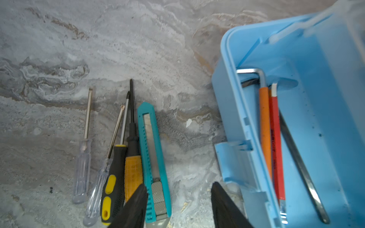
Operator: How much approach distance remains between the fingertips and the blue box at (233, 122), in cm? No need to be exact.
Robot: 7 centimeters.
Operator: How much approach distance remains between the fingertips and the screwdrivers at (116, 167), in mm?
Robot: 57 millimeters.
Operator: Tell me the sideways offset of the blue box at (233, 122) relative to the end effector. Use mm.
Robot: 65 millimeters right.
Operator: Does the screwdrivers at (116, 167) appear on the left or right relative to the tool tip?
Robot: Left.
